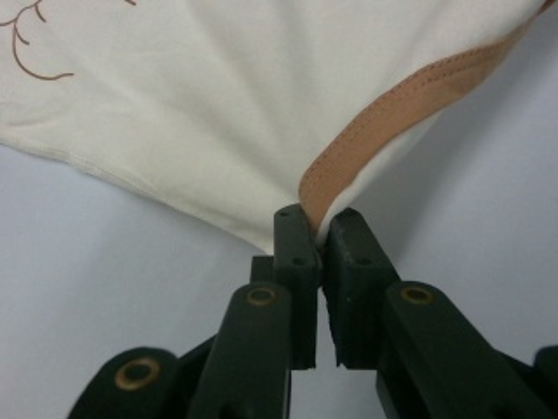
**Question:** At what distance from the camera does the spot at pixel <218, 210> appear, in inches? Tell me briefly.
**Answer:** Its depth is about 5.5 in.

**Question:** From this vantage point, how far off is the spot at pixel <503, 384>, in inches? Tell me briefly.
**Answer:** Depth: 1.9 in.

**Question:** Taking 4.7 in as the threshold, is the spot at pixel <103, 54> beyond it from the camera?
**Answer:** yes

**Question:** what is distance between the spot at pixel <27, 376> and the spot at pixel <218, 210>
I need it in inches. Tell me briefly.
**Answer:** I get 4.0 in.

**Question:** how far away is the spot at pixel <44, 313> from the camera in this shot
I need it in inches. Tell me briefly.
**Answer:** It's 6.0 in away.

